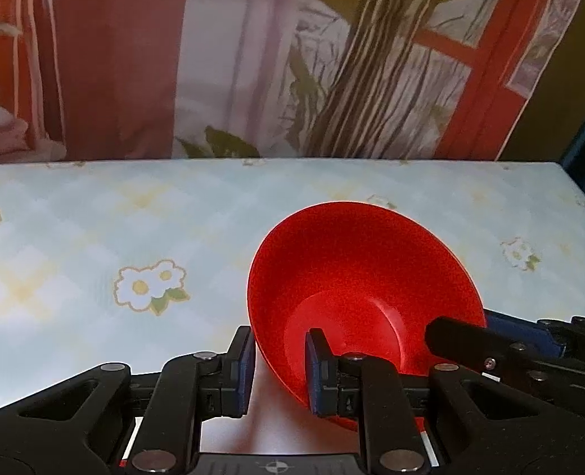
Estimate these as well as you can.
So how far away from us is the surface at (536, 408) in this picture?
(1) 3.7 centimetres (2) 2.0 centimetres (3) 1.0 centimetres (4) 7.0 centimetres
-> (4)
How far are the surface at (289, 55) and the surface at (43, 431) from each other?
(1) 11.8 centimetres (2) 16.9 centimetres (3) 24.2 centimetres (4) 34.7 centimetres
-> (4)
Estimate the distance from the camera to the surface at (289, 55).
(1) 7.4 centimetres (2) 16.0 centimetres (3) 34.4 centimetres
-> (3)
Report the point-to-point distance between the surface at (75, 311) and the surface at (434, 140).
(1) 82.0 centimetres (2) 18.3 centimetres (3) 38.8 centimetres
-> (3)
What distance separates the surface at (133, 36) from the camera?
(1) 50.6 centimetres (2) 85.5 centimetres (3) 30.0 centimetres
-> (3)
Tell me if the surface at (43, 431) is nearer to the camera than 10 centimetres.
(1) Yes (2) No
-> (1)
